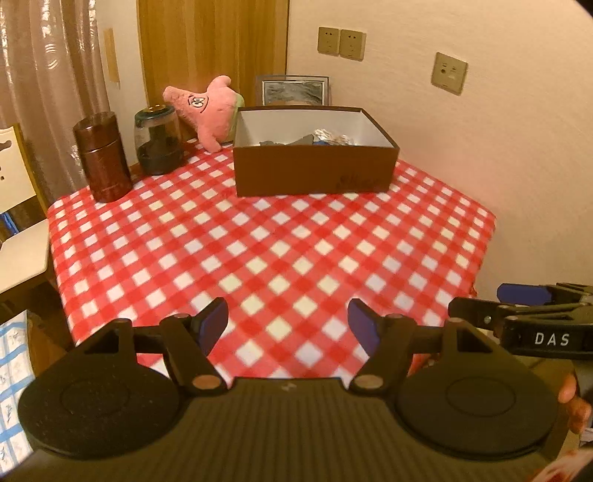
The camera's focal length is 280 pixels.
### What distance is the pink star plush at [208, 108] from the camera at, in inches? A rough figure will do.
The depth is 26 in.

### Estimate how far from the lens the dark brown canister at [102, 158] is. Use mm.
Close to 487 mm.

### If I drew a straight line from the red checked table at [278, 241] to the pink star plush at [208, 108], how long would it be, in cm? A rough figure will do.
Close to 43 cm.

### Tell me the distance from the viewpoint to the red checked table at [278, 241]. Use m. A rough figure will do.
0.49 m from the camera.

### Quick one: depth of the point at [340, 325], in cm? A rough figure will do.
About 38 cm.

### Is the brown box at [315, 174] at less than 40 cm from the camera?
Nope.

